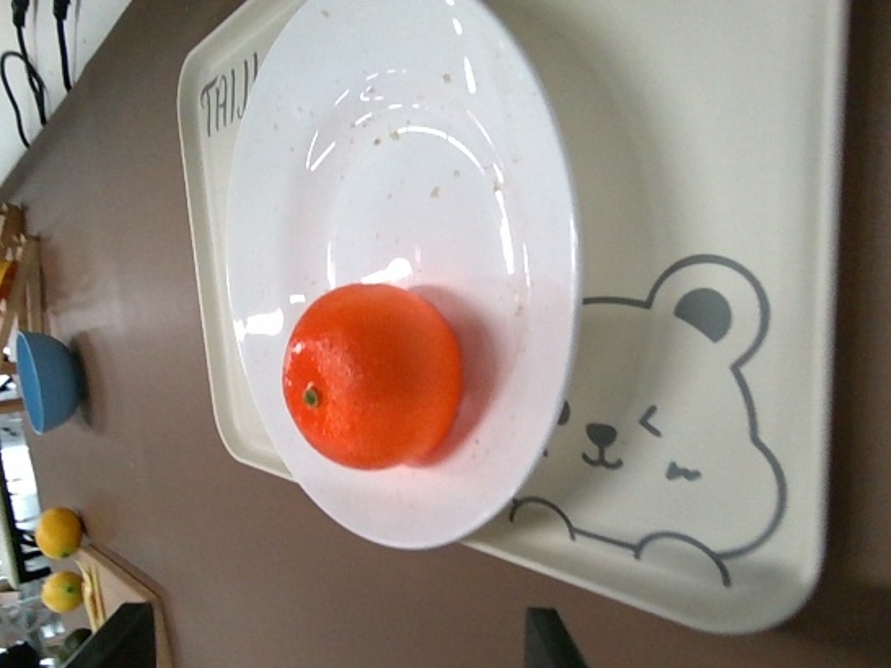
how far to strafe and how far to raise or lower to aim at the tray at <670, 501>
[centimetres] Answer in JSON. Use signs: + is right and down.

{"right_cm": 10.3, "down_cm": -2.0}

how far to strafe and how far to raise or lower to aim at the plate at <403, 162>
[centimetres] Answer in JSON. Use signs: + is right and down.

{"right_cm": 1.9, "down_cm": -14.4}

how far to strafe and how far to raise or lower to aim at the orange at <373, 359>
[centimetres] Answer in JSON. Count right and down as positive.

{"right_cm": 0.7, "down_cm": -6.4}

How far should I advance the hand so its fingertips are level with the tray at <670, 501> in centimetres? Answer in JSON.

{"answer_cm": 4.1}

